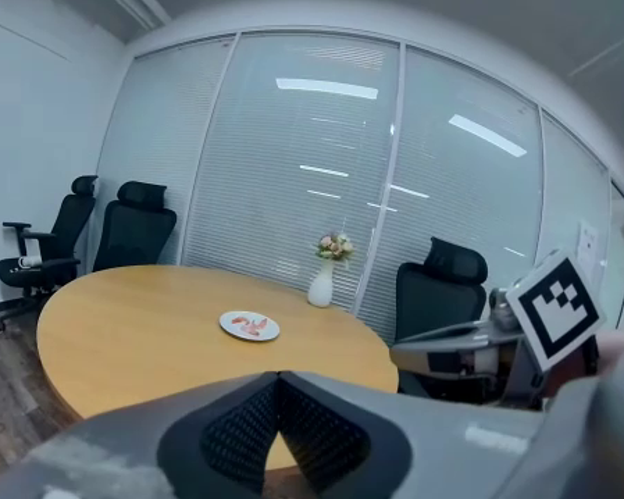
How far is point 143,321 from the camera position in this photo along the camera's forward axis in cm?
33.8

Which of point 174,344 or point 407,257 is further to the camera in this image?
point 407,257

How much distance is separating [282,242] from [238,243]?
0.25 metres

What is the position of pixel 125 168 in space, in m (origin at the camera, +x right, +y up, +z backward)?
(-1.318, 0.626, -1.110)

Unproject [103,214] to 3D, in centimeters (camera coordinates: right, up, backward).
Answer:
(-159.6, 30.7, -113.7)

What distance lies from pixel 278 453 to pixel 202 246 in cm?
114.3

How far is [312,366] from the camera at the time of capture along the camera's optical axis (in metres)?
0.40

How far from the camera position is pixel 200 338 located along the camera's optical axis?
1.198ft

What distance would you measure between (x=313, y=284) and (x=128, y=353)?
0.69 m

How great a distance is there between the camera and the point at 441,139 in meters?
1.04

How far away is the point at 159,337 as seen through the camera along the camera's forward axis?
1.030 ft

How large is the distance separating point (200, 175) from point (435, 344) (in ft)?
4.27

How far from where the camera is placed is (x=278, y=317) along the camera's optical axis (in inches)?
23.79

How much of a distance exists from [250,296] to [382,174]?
0.87 meters

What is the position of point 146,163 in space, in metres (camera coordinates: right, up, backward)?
(-1.092, 0.618, -1.101)

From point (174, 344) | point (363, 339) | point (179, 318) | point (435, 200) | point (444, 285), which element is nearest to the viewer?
point (174, 344)

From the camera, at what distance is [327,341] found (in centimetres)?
53.6

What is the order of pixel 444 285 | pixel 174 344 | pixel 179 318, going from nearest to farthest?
pixel 174 344, pixel 179 318, pixel 444 285

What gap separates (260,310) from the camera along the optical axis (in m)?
0.62

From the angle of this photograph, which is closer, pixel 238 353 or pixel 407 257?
pixel 238 353

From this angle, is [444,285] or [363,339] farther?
[444,285]

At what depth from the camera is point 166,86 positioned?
107.5cm

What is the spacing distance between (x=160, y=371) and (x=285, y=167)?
41.40 inches
